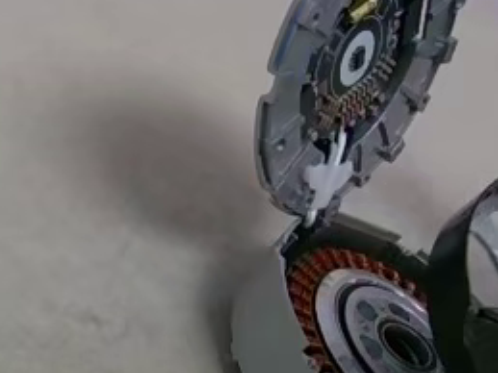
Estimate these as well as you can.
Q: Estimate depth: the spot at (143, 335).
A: 19.0 cm
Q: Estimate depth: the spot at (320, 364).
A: 18.2 cm
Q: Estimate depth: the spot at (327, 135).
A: 21.3 cm
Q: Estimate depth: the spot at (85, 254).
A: 19.7 cm
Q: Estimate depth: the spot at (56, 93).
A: 24.0 cm
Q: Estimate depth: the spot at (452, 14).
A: 23.0 cm
